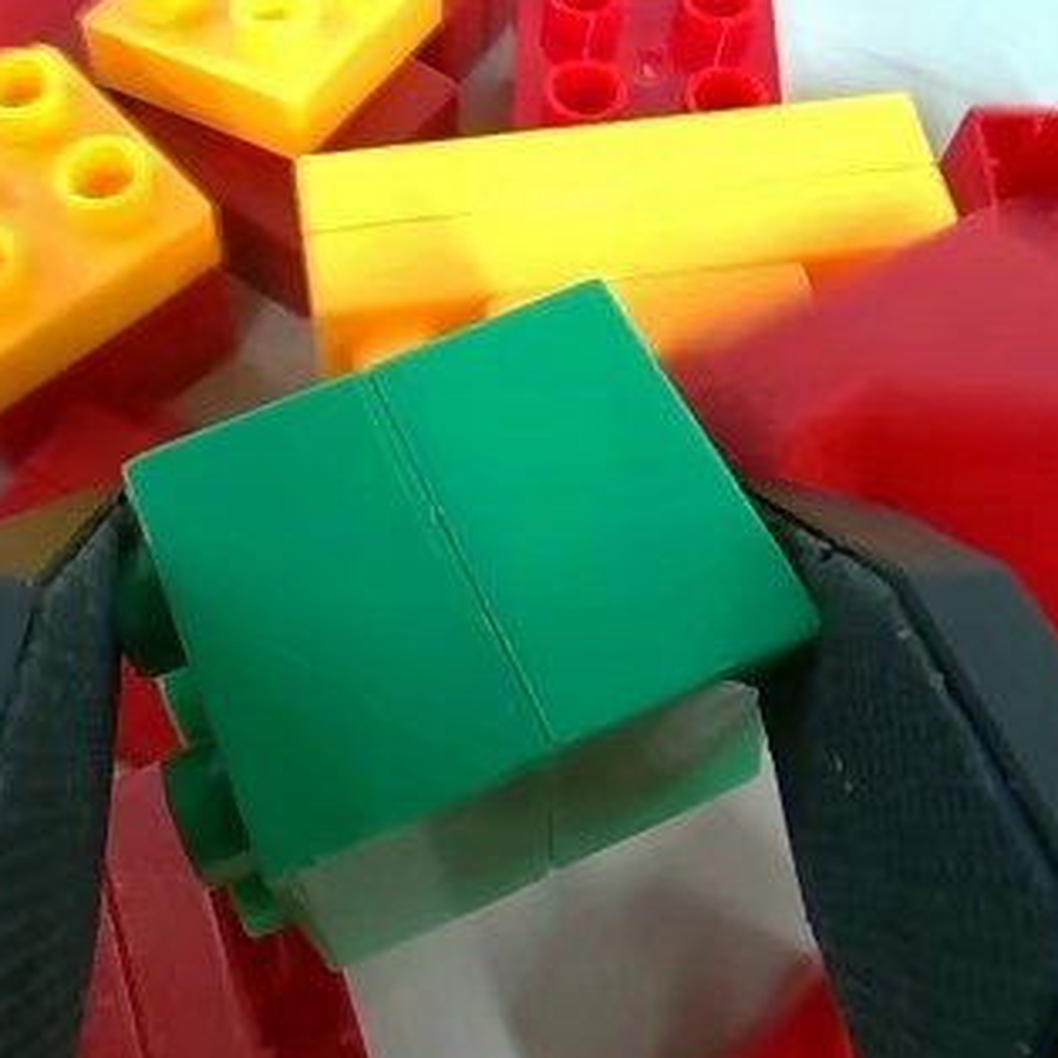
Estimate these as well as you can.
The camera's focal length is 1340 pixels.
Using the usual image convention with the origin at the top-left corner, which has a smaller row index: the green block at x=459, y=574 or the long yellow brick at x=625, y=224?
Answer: the long yellow brick
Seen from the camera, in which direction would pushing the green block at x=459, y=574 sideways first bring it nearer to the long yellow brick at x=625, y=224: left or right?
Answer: right
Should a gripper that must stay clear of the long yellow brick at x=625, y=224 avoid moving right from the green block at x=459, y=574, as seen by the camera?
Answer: yes
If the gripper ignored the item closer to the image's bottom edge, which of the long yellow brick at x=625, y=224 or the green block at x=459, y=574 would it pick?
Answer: the long yellow brick
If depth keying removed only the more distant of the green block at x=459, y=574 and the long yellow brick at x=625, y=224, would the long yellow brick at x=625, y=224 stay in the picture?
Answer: no
